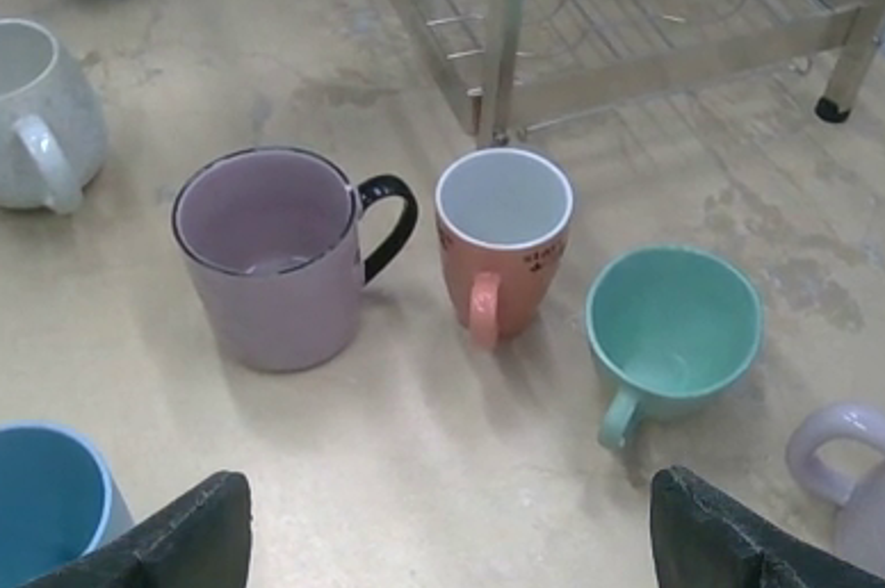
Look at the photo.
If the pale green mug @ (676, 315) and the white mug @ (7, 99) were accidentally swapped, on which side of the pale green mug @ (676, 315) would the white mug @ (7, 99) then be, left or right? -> right
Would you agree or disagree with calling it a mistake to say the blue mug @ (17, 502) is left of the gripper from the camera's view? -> disagree
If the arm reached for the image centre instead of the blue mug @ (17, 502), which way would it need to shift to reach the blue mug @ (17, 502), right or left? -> left
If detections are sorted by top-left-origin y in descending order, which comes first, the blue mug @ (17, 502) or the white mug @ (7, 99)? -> the blue mug
